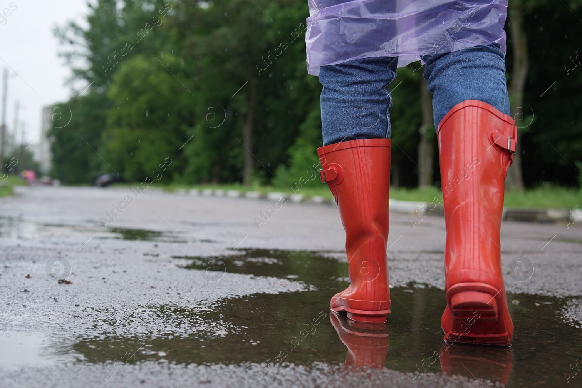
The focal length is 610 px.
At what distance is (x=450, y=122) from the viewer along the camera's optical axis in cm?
183

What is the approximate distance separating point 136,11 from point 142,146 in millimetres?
9684

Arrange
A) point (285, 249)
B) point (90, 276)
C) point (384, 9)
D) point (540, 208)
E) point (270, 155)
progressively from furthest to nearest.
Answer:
point (270, 155) → point (540, 208) → point (285, 249) → point (90, 276) → point (384, 9)

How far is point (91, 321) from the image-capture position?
173cm

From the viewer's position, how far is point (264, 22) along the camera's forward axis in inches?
1178

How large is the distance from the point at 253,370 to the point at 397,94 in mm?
22467

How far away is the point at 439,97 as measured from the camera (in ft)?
6.30

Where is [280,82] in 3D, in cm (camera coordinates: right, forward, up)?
(-55, 3348, 611)

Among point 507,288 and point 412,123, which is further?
point 412,123

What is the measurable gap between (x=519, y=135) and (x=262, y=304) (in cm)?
1934

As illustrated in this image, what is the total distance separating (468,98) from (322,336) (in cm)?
81

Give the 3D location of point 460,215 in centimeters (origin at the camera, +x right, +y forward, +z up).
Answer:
(48, 172, -6)

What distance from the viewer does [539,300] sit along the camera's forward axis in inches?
94.0

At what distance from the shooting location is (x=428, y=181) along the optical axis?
1971 cm

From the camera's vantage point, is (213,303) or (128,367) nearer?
(128,367)

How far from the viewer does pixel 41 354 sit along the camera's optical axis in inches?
53.9

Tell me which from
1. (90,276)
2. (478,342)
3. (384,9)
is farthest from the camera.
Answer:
(90,276)

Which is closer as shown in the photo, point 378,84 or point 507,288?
point 378,84

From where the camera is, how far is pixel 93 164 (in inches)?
2315

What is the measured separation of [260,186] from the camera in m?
27.4

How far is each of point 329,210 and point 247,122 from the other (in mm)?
22341

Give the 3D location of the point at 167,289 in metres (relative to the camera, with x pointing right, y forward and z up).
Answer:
(-0.47, 2.36, -0.37)

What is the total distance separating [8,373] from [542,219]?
9221 millimetres
